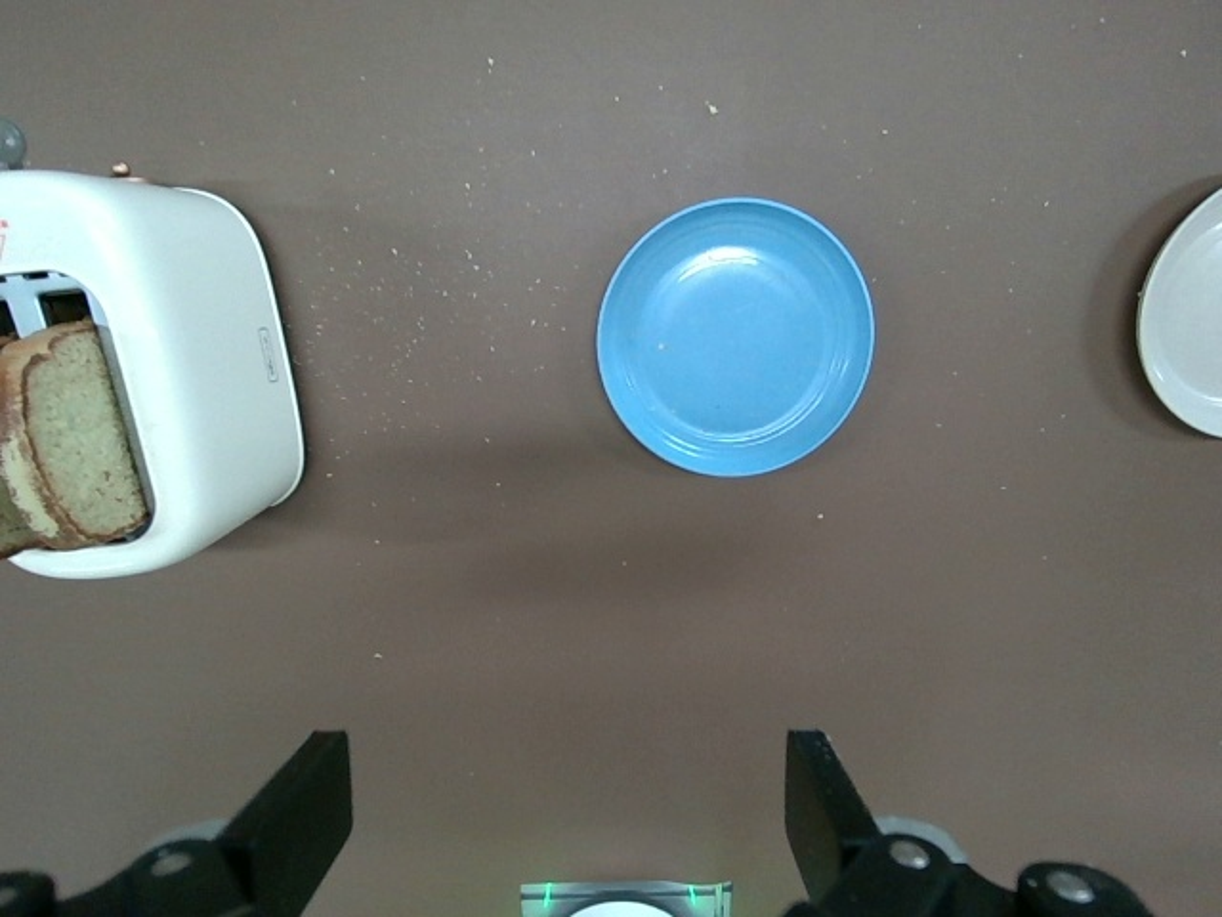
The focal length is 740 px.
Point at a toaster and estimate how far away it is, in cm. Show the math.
Pixel: (163, 262)
Edge pixels: (143, 182), (159, 568)
Span in the image = sqrt((159 - 143)^2 + (568 - 182)^2) = 386 px
Physical span ≈ 22.2 cm
Depth = focal length * physical span / span in the image = 740 * 22.2 / 386 = 42.6 cm
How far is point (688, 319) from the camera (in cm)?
54.1
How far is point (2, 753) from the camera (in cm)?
63.6
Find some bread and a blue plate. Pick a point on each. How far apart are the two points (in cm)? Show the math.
Bread: at (69, 476), depth ≈ 35.4 cm
Blue plate: at (736, 323), depth ≈ 54.1 cm
Offset across the image ≈ 36.8 cm
Depth offset = 54.1 - 35.4 = 18.7 cm
Distance = sqrt(offset across the image^2 + depth offset^2) = sqrt(36.8^2 + 18.7^2) = 41.3 cm
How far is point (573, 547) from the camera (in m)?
0.592
